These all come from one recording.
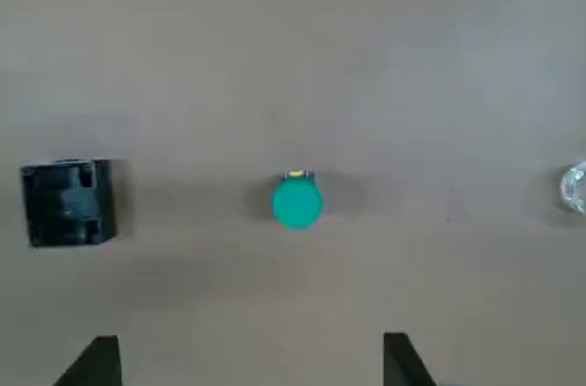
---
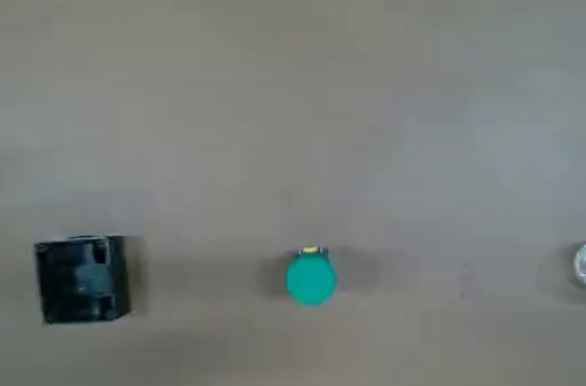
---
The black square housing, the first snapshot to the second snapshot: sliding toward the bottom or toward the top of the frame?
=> toward the bottom
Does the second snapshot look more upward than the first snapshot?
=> yes
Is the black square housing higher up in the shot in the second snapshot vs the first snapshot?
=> no
